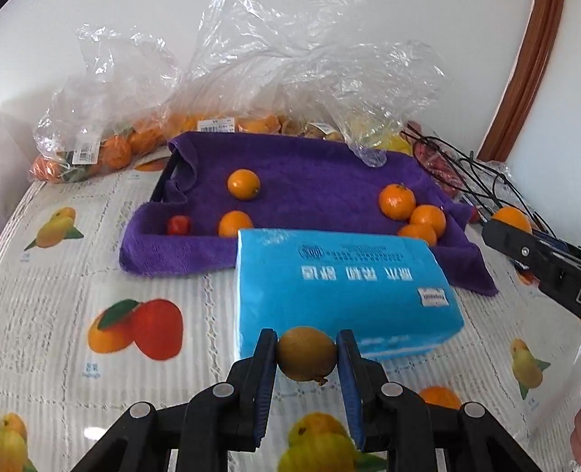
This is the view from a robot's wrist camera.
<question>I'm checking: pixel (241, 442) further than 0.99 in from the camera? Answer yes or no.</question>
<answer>yes</answer>
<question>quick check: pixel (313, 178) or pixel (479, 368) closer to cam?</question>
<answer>pixel (479, 368)</answer>
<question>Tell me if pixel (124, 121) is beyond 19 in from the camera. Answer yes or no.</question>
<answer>no</answer>
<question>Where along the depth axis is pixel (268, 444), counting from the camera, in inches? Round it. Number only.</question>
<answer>5</answer>
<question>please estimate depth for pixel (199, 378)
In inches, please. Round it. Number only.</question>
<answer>6</answer>
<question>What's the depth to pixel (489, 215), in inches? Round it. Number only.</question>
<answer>14</answer>
